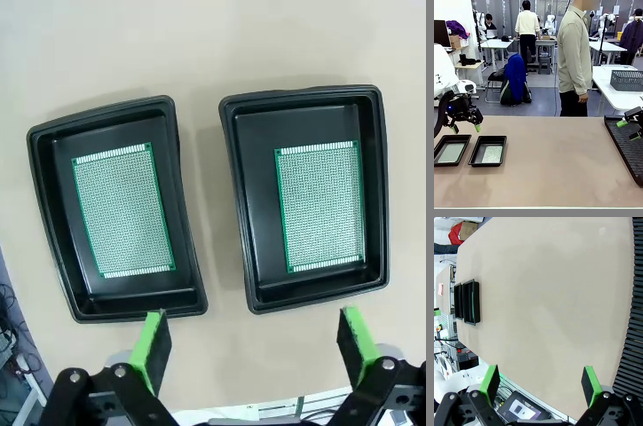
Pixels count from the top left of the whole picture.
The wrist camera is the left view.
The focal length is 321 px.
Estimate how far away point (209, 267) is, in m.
0.299
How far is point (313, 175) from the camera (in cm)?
28.7
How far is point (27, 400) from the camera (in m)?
1.211
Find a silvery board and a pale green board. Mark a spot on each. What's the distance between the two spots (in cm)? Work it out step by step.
Silvery board: at (320, 207), depth ≈ 29.5 cm
Pale green board: at (122, 210), depth ≈ 27.2 cm
Offset in the image plane ≈ 18.1 cm
Depth offset = 29.5 - 27.2 = 2.3 cm
Total distance = √(offset in the image plane² + depth offset²) = √(18.1² + 2.3²) = 18.2 cm
